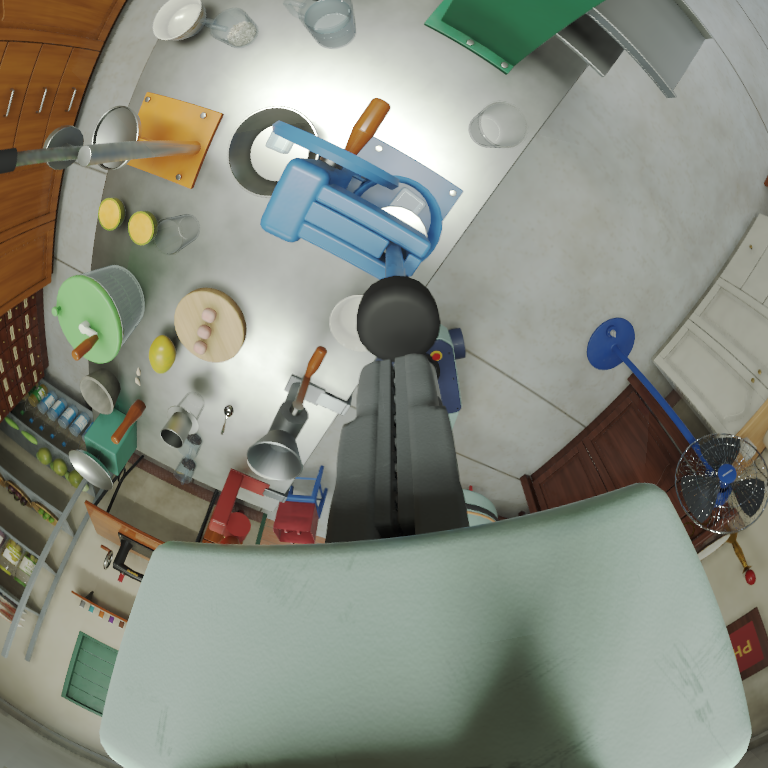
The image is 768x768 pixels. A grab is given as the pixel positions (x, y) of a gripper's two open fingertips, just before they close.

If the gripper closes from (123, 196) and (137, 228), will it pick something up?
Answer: No

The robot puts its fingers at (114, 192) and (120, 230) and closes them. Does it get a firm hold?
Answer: Yes

